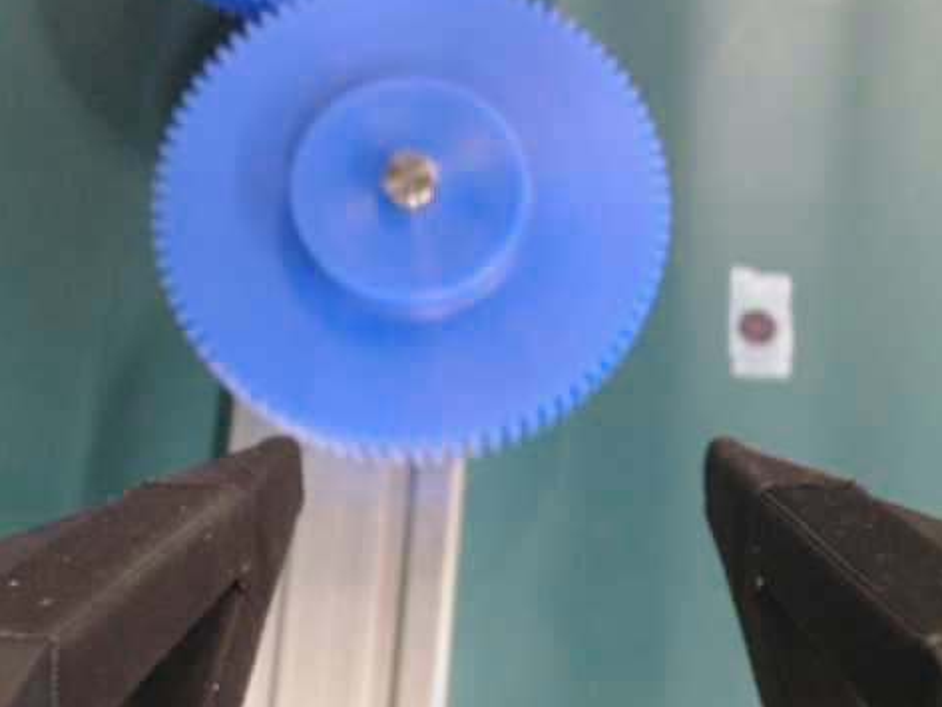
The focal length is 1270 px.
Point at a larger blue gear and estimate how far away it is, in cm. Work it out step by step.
Position in the image: (391, 331)
Edges: (156, 218), (668, 218)
Size in pixels = 668 - 156 = 512 px
Real size ~ 12.2 cm
Distance = focal length * real size / size in pixels = 1270 * 12.2 / 512 = 30.3 cm
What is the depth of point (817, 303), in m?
0.37
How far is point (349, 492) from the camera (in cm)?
34.2
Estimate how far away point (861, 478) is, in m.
0.36
